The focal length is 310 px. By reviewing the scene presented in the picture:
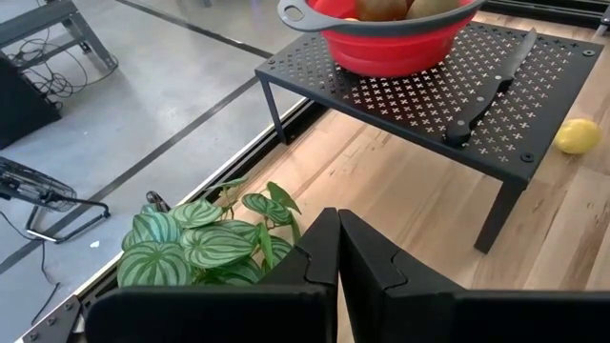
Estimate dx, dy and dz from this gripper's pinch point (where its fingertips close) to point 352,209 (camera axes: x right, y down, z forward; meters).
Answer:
(0.048, 0.026, 0.290)

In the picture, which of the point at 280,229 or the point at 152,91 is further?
the point at 152,91

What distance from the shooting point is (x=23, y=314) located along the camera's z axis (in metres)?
1.319

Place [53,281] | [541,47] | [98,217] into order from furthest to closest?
[98,217]
[53,281]
[541,47]

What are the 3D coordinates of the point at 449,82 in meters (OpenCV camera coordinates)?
(0.149, -0.096, 0.321)

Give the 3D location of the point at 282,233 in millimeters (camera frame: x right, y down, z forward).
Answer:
(-29, 71, 366)

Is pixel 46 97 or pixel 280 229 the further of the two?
pixel 46 97

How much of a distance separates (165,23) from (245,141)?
7.083 feet

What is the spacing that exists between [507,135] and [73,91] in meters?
3.134

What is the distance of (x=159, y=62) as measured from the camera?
2.617 meters

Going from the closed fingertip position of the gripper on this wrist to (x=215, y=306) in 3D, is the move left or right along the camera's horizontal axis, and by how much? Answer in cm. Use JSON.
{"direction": "left", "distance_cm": 2.0}

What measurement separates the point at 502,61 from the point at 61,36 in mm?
3362

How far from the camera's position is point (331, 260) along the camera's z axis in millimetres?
69

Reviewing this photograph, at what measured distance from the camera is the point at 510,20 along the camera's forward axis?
24.36 inches

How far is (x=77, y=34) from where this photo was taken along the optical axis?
2570 millimetres

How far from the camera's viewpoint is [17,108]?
6.997 feet

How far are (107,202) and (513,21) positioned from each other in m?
1.896

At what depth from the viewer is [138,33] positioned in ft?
9.965

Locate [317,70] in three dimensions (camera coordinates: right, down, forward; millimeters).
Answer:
(13, -125, 372)

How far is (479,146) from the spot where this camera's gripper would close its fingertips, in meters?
0.210

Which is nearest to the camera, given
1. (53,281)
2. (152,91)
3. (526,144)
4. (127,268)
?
(127,268)

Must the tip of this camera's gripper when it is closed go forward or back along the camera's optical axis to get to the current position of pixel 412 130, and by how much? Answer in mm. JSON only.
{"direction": "forward", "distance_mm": 175}

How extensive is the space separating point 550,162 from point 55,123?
2899 mm

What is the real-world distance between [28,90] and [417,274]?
2919mm

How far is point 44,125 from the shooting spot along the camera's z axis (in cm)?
227.8

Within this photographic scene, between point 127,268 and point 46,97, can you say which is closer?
point 127,268

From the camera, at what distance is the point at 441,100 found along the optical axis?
0.305m
